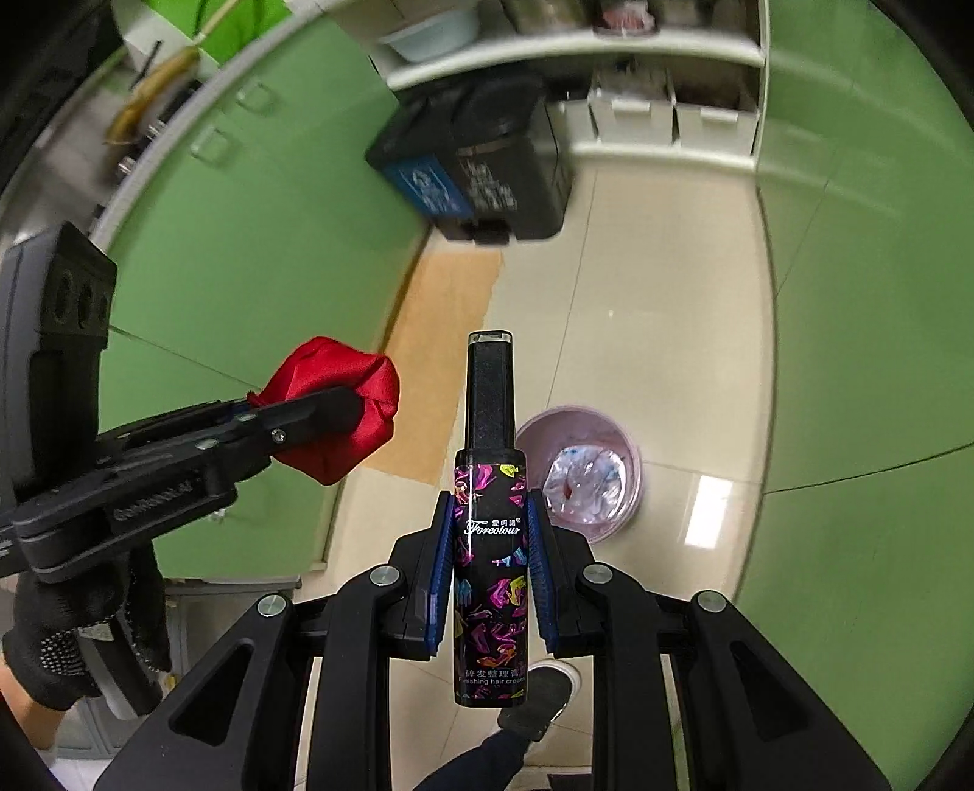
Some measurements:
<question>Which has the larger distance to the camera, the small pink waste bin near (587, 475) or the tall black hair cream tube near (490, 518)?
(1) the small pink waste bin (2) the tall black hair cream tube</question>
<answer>(1)</answer>
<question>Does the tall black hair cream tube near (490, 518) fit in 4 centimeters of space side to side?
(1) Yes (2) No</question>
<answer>(1)</answer>
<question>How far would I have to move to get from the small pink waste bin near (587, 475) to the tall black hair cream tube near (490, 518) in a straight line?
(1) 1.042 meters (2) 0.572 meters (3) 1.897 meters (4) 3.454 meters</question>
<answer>(2)</answer>
